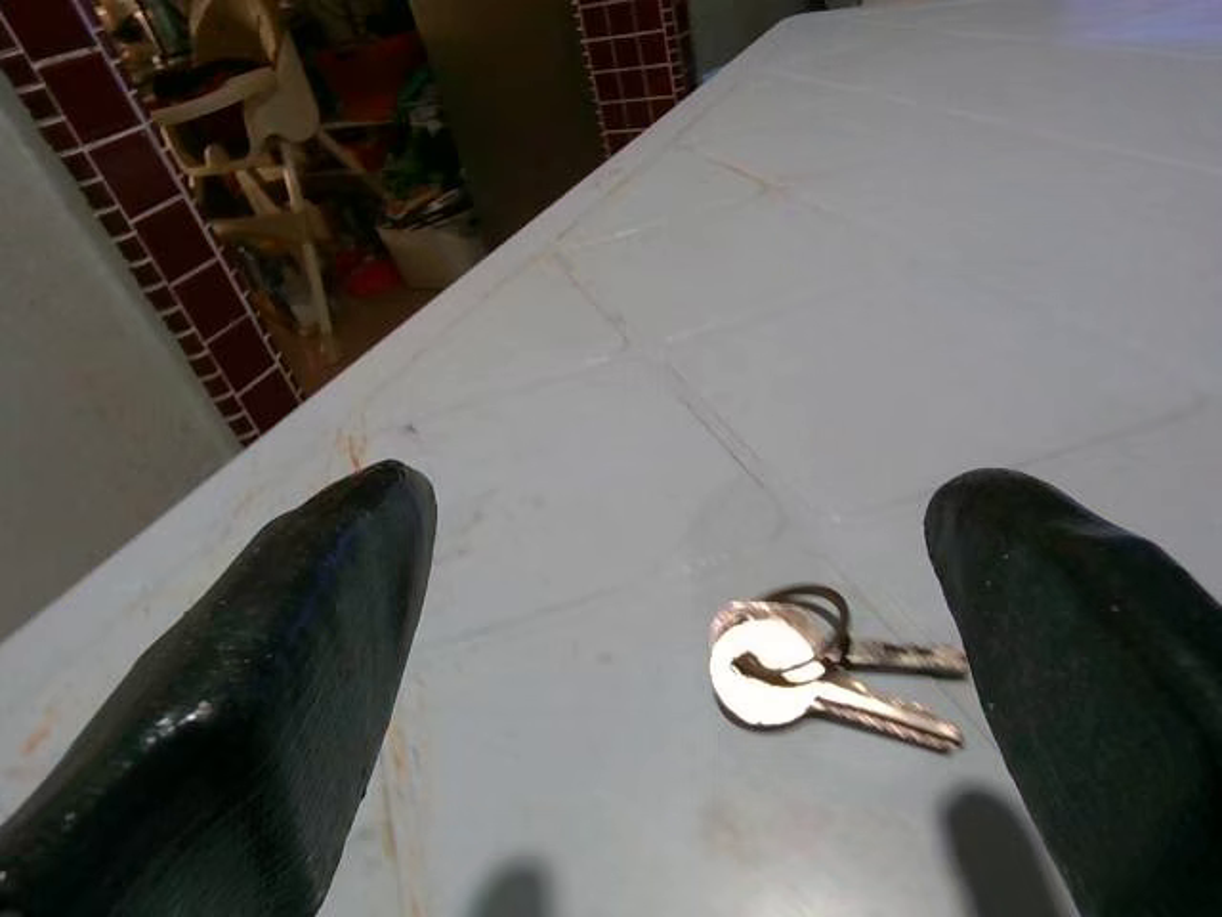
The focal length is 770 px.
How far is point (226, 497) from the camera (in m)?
0.275
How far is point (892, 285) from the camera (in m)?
0.289
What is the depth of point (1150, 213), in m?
0.289
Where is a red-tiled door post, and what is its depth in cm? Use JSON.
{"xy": [62, 67], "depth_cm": 51.1}
